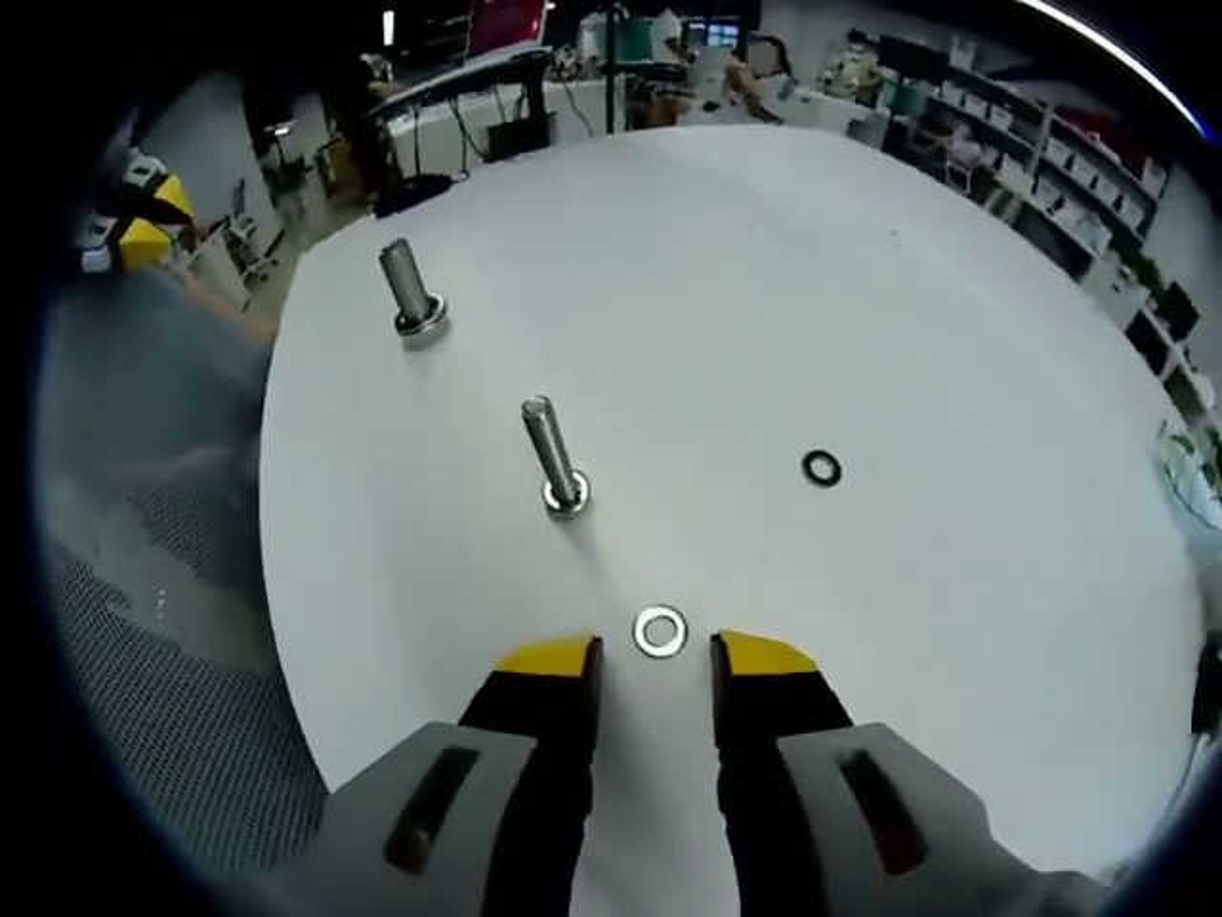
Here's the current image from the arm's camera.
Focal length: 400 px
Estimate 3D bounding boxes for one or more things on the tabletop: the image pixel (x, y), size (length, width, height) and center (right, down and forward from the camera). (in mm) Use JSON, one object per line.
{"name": "silver metal bolt", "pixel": [566, 491], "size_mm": [18, 11, 62], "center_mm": [-18, 3, 142]}

